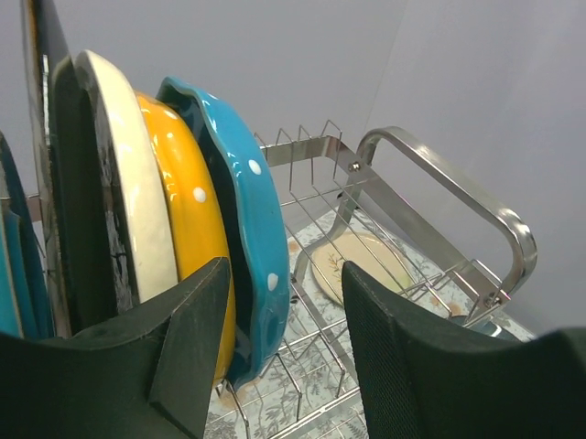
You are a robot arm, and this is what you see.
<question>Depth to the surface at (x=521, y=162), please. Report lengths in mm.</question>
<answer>Roughly 619 mm.</answer>
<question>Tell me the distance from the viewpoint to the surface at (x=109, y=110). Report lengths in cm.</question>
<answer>Its depth is about 13.3 cm.</answer>
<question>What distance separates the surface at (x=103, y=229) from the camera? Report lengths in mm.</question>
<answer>It's about 148 mm away.</answer>
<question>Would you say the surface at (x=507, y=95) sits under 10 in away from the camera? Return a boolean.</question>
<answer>False</answer>
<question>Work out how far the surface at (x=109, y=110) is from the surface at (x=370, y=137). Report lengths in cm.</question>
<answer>roughly 28.5 cm</answer>
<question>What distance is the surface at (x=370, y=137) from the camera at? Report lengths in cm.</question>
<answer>Maybe 36.9 cm.</answer>
